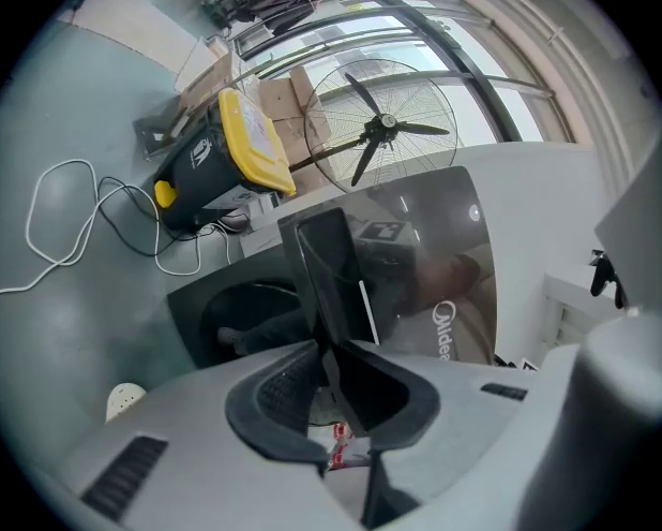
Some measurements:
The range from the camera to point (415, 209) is 115 mm.
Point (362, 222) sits 117 mm from the camera.
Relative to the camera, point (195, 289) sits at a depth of 420 mm.
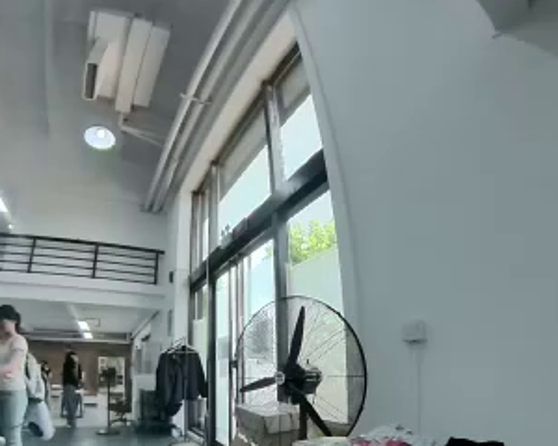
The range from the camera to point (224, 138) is 4591 mm.
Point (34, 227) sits 4183 mm from the camera.
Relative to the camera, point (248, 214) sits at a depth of 3332 mm.
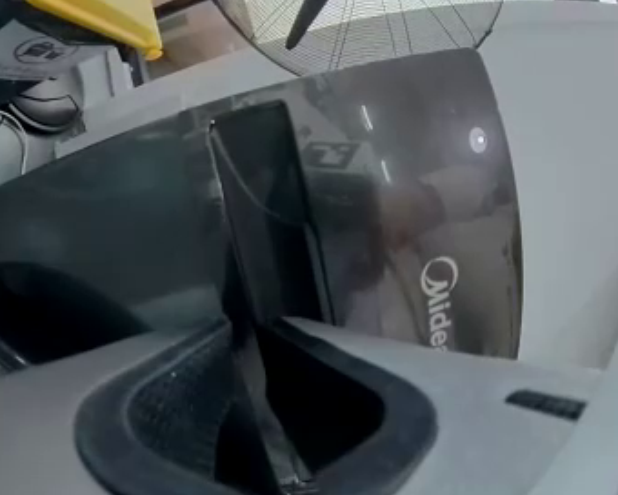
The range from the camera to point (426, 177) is 126 mm.
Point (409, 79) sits 116 mm from the camera.
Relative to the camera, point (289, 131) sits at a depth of 112 mm.
